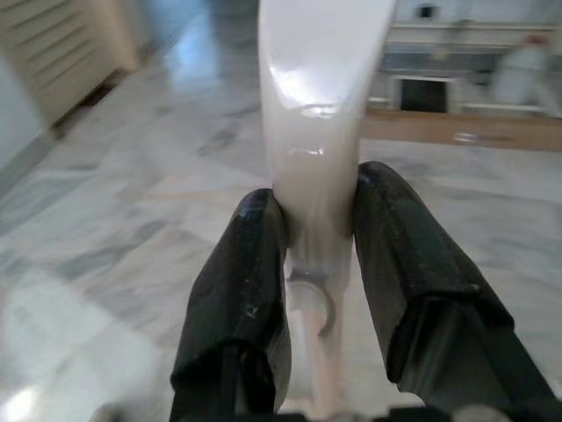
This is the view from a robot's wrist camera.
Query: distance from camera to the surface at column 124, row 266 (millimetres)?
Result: 939
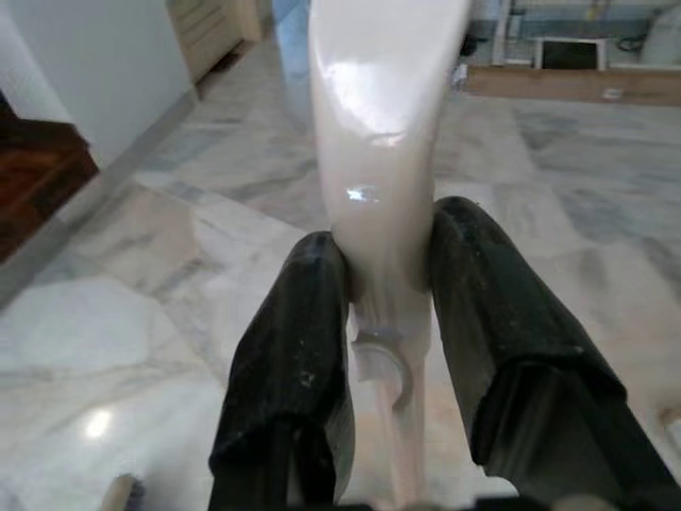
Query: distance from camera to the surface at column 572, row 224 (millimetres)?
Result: 1069
